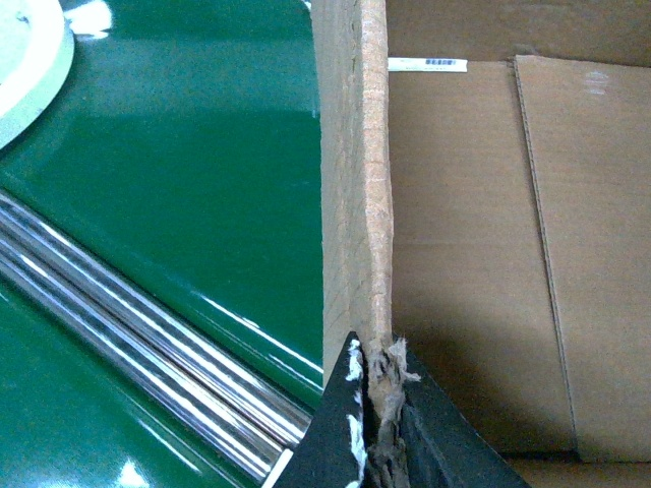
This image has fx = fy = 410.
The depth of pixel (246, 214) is 427 mm.
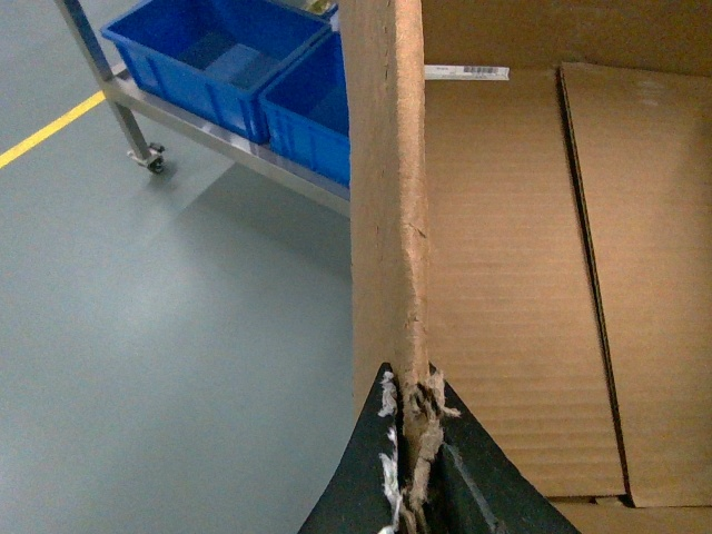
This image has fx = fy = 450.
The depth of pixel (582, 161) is 296 mm.
